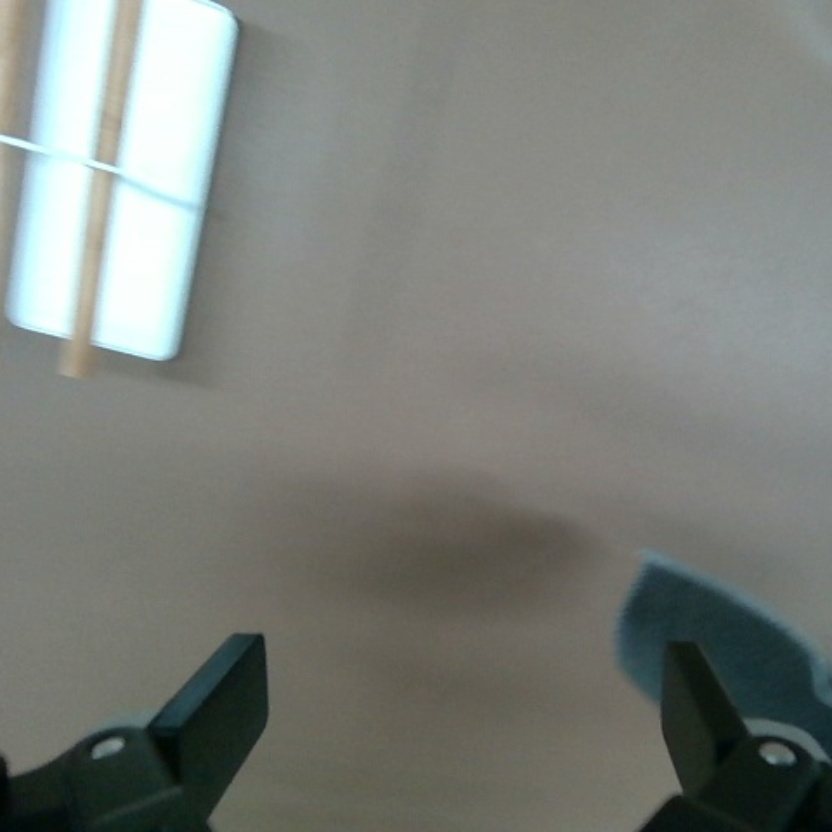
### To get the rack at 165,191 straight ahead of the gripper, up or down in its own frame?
up

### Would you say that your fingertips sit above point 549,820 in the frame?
yes

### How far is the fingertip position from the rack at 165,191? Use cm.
about 43 centimetres

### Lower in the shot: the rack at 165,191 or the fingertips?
the fingertips

